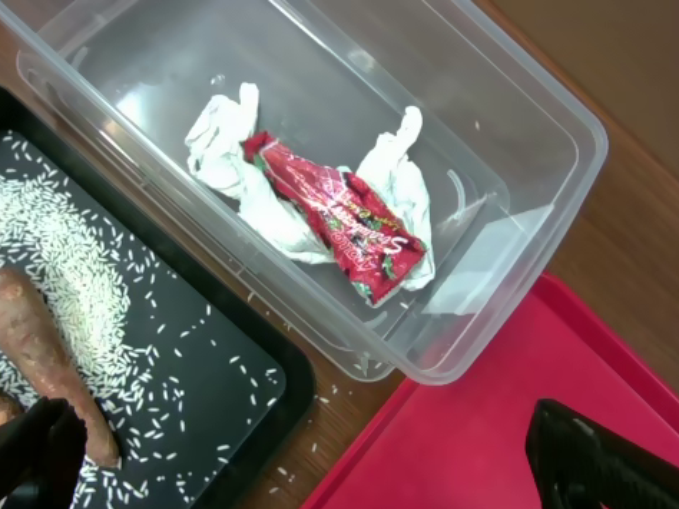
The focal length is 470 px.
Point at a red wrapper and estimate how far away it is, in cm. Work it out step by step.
Location: (341, 215)
Edge pixels: (279, 142), (403, 281)
Size in the image = √((403 - 279)² + (281 - 142)²) = 186 px
Actual size ≈ 12.5 cm
Distance = focal length × actual size / size in the image = 470 × 12.5 / 186 = 31.6 cm
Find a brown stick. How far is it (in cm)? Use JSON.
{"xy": [40, 351], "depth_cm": 25.0}
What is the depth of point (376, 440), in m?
0.302
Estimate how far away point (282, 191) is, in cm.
30.1
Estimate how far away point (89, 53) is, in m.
0.322
